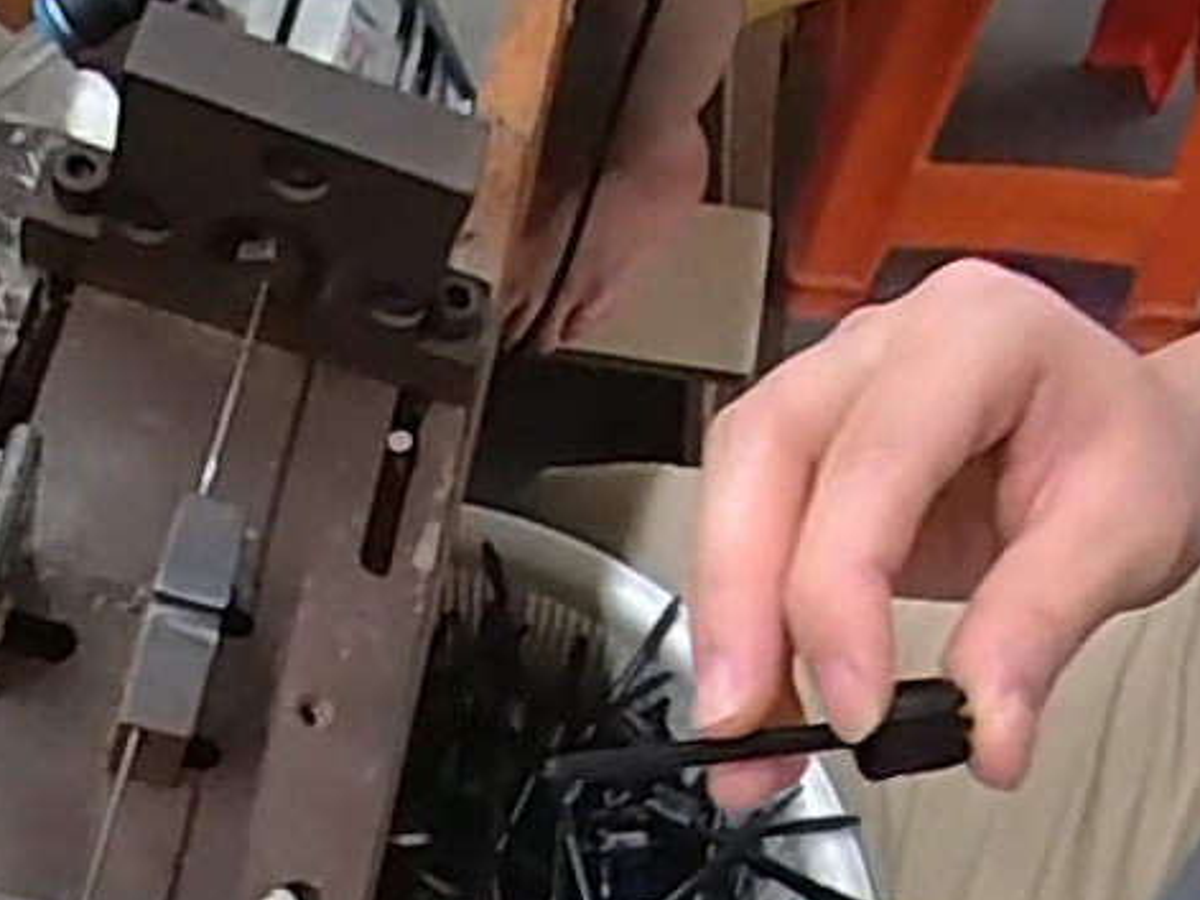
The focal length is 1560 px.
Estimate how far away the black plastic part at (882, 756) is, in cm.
23.3
